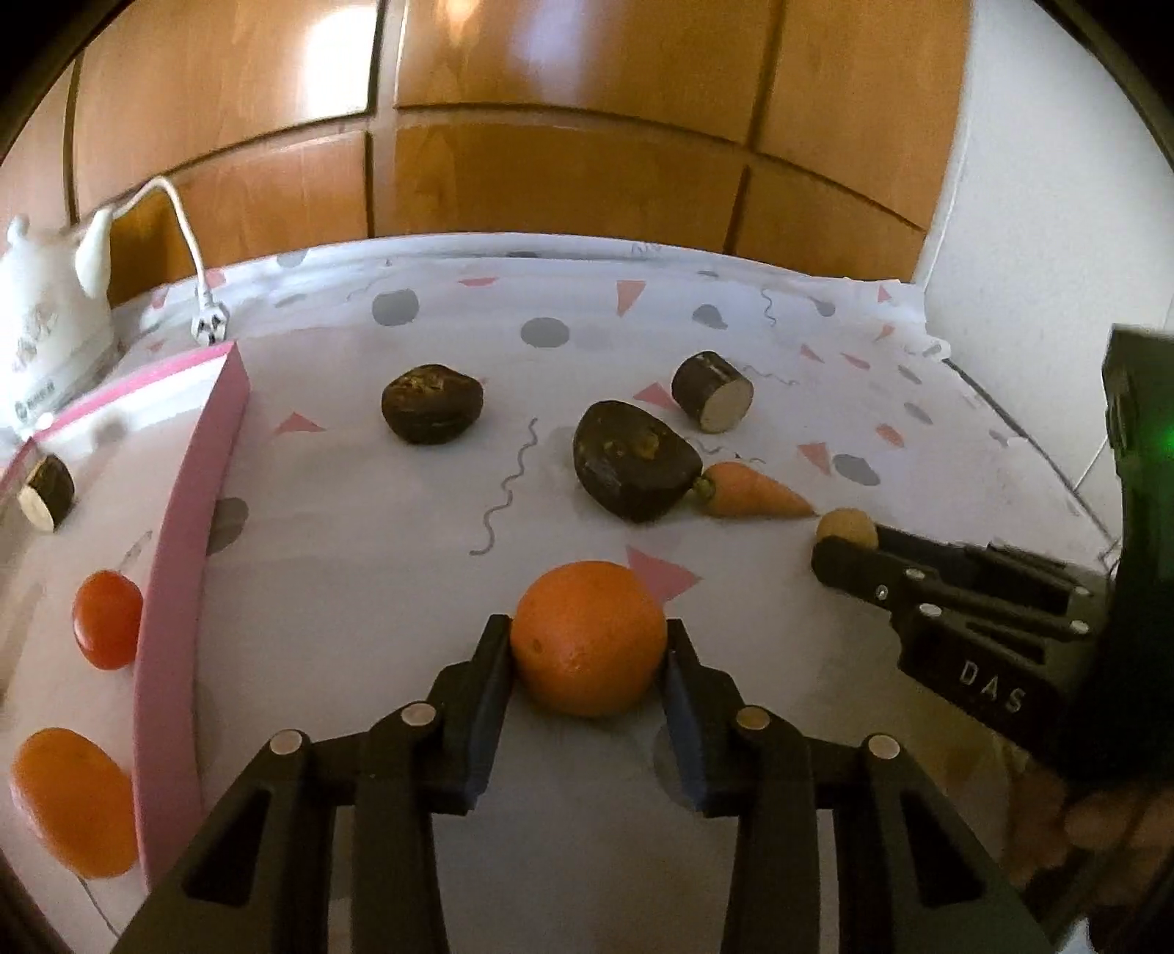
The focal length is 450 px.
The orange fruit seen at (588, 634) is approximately 37 millimetres in width.
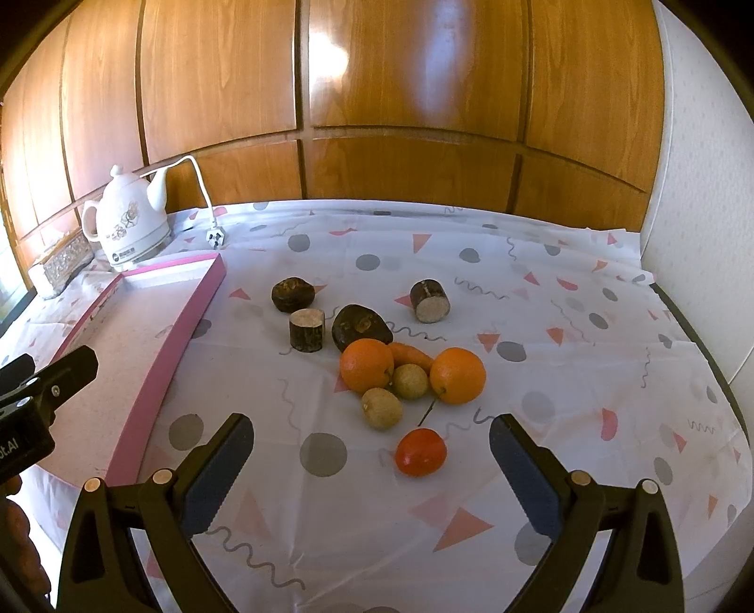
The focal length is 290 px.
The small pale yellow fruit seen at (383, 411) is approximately 24 millimetres in width.
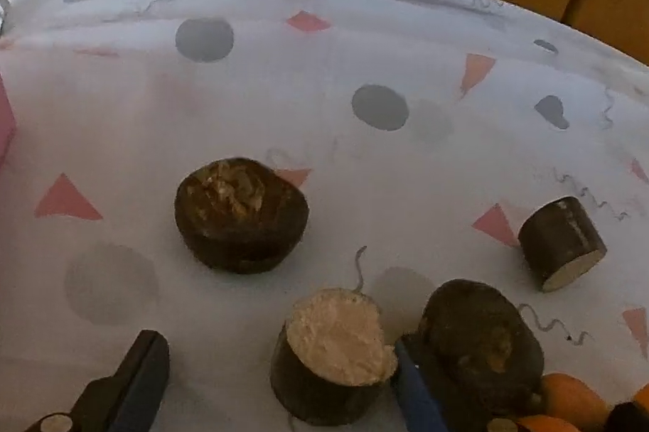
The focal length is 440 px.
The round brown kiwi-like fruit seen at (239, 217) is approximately 43 millimetres in width.
